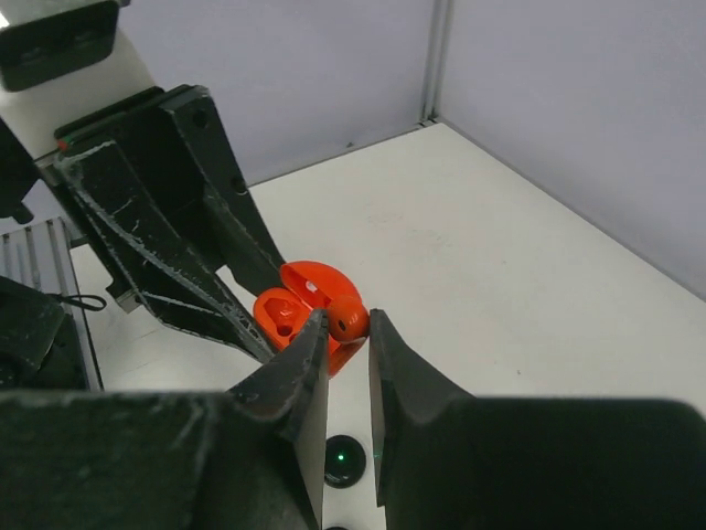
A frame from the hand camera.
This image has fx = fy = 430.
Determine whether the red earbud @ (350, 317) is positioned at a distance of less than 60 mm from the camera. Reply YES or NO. NO
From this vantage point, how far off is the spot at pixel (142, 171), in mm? 188 mm
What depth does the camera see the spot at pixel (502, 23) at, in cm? 70.1 cm
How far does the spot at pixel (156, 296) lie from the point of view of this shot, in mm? 209 mm
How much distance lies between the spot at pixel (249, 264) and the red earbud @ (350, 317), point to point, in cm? 8.6 cm
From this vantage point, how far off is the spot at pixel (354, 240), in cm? 63.7 cm
